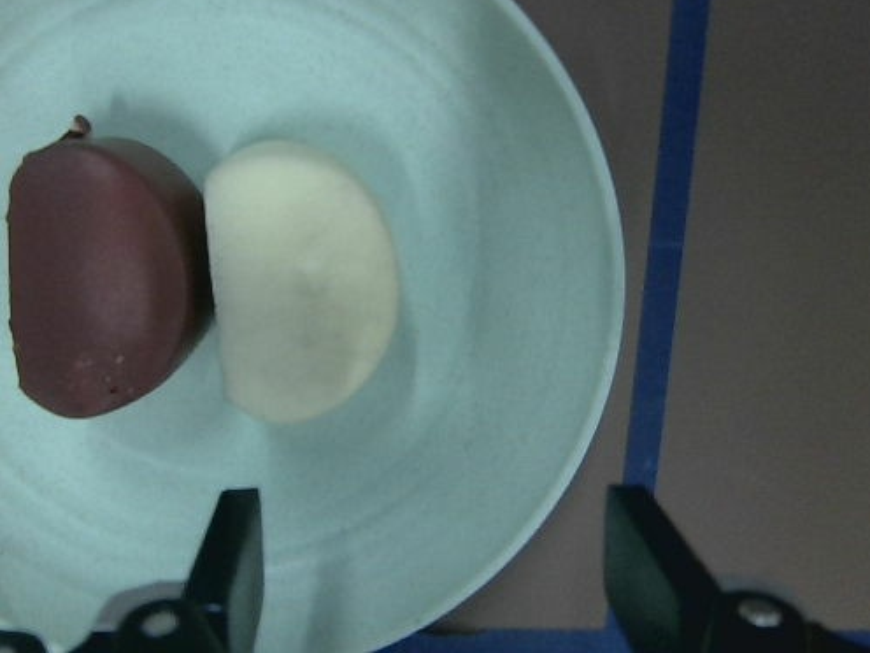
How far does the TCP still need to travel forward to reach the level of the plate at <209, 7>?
5.1 centimeters
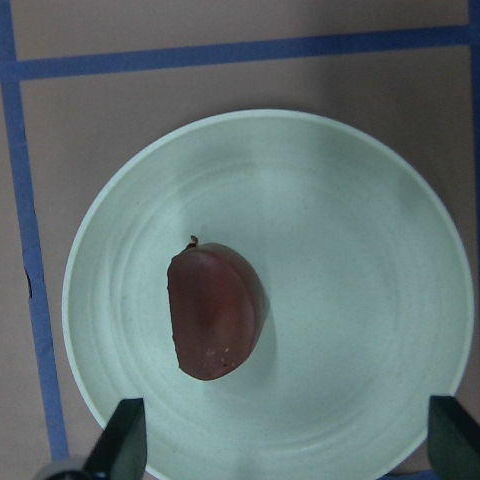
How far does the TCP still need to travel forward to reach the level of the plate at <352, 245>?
8.6 centimeters
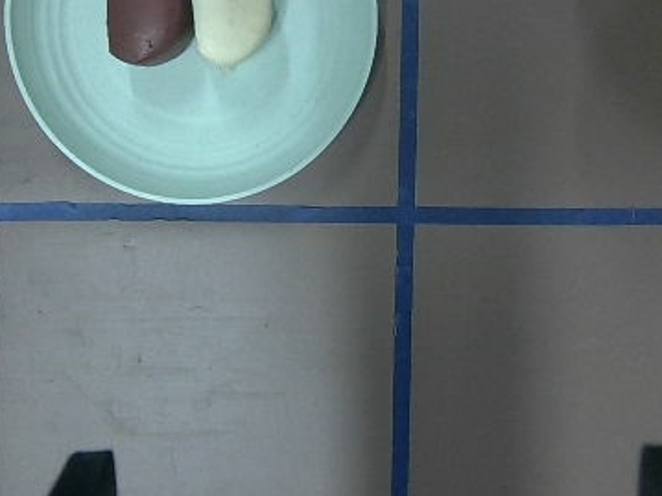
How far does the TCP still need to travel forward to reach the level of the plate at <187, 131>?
32.9 centimeters
